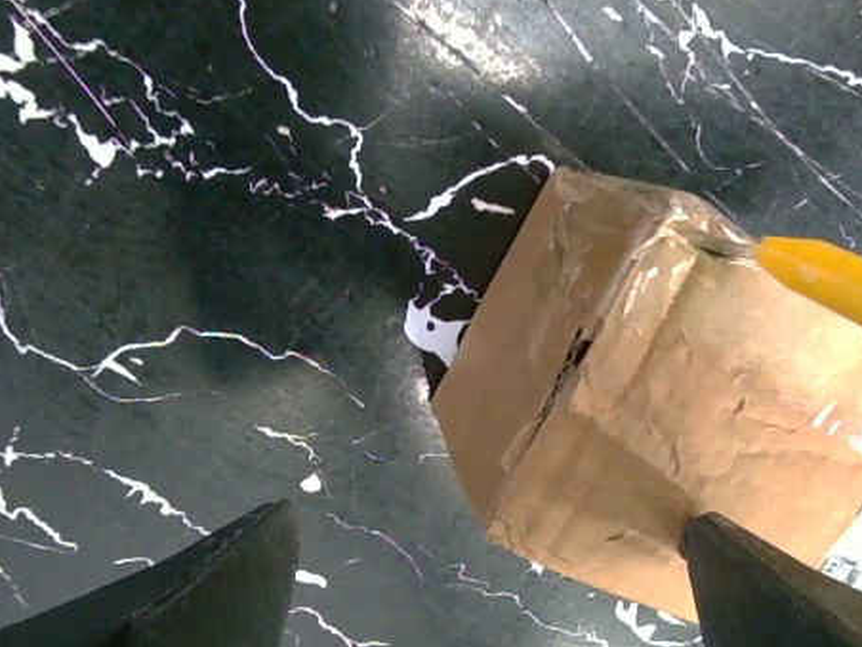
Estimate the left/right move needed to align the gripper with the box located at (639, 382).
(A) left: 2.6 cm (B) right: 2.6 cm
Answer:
(B) right: 2.6 cm
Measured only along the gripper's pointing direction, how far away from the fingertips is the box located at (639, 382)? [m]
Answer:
0.009 m
